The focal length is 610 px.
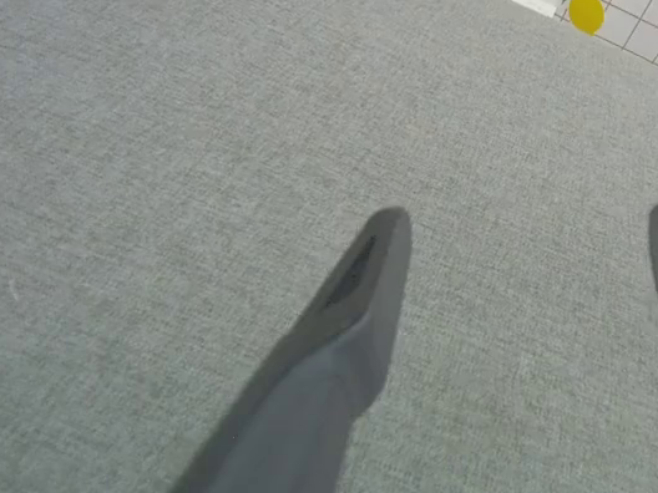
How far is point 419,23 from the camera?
0.29 meters

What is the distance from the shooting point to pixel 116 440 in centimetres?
15.7

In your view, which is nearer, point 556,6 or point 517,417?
point 517,417

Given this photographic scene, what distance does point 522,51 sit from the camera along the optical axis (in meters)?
0.29

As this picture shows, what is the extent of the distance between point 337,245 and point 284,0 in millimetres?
140

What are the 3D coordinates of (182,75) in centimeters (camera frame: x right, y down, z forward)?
(-5.2, -6.2, 23.6)

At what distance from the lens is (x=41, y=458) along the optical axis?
154mm

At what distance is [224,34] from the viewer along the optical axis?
0.836 ft

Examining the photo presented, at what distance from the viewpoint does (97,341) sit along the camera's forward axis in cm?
17.0

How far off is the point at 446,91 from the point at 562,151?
56 millimetres

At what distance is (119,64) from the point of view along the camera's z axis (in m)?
0.23

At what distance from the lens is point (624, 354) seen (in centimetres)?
18.3

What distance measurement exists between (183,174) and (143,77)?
0.05 metres

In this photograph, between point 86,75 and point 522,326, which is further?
point 86,75

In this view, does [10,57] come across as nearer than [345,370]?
No

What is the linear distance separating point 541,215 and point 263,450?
0.546ft

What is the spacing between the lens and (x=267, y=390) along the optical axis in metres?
0.08

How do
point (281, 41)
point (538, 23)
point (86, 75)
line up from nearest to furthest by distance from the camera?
point (86, 75)
point (281, 41)
point (538, 23)

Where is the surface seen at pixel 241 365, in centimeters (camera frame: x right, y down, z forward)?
(-2.1, 3.0, 17.0)

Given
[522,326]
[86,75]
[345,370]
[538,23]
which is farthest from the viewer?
[538,23]

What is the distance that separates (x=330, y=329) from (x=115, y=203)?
0.13 m

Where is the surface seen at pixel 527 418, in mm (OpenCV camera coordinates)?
(54, 49, 167)

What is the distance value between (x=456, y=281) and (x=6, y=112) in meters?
0.15
